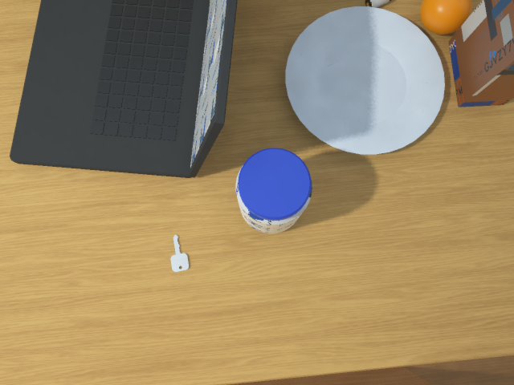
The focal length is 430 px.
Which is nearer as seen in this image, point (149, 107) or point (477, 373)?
point (149, 107)

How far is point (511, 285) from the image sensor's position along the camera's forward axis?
0.528 meters

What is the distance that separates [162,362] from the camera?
0.511m

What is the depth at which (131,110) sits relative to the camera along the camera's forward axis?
55.8 centimetres

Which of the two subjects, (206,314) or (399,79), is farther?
(399,79)

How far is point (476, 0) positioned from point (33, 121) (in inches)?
24.86

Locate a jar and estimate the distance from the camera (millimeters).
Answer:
[273,189], 423 millimeters

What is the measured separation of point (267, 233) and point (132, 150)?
0.204 meters

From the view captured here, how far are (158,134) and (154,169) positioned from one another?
0.154ft

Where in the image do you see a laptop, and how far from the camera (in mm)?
(126, 85), 565 mm

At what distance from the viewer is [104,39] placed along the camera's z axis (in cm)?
57.8

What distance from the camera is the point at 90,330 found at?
518 mm

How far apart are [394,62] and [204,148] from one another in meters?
0.322

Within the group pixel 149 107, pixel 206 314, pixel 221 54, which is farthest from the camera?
pixel 149 107

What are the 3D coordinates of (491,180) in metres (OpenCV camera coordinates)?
(0.306, -0.015, 0.553)

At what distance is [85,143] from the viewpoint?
0.550 m

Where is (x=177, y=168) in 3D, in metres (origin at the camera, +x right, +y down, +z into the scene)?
(-0.101, -0.030, 0.544)

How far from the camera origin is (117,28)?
580mm

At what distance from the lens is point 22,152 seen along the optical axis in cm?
54.7
